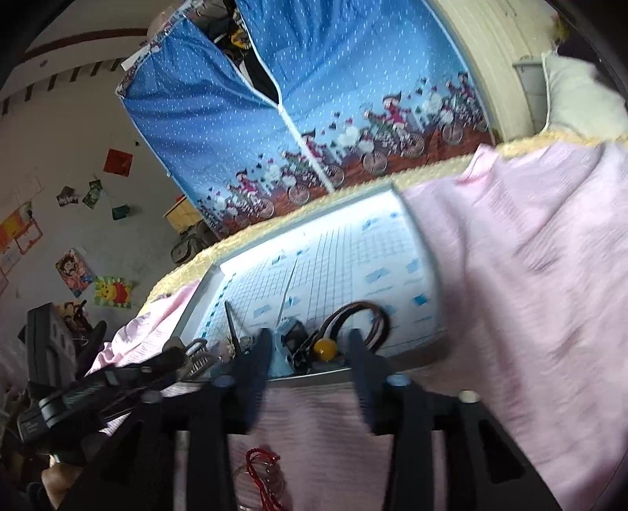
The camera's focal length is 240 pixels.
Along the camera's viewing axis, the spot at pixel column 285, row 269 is 34.0 cm out.
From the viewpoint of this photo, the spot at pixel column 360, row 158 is 86.2 cm away.
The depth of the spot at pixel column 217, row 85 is 75.2 cm.
